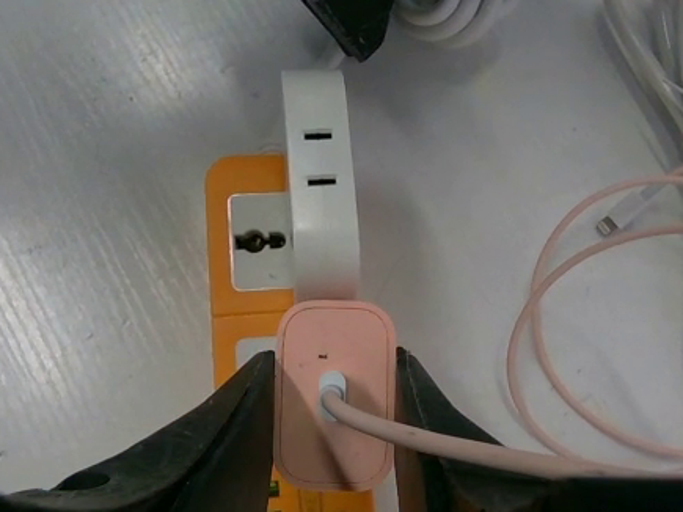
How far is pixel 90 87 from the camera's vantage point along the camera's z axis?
0.248 meters

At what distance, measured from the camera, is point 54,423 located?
21.8 cm

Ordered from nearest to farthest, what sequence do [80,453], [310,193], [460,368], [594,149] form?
[310,193]
[80,453]
[460,368]
[594,149]

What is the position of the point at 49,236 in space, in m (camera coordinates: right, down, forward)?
(-0.109, -0.007, 0.233)

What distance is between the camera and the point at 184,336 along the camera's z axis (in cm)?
22.9

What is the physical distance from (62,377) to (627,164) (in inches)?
9.59

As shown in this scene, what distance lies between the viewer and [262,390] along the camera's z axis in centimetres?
11.9

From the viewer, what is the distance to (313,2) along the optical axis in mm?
208

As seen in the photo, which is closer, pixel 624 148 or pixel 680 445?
pixel 680 445

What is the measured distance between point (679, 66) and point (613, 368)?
125 mm

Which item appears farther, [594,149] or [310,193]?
[594,149]

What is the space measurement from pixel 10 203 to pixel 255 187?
102 millimetres

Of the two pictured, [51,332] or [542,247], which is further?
[542,247]

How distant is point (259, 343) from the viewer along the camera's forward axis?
0.190 metres

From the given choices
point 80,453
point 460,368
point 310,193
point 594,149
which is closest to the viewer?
point 310,193

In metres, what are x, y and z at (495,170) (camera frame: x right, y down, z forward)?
(0.064, -0.036, 0.258)

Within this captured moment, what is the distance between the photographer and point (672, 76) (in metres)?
0.258

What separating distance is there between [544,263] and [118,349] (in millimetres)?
170

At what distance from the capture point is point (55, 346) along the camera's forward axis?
0.224 meters

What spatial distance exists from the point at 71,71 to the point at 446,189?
156 millimetres

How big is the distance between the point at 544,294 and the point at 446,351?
4.7 centimetres

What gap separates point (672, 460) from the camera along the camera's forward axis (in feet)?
0.782

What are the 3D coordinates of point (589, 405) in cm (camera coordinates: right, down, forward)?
(9.9, 6.0, 24.0)
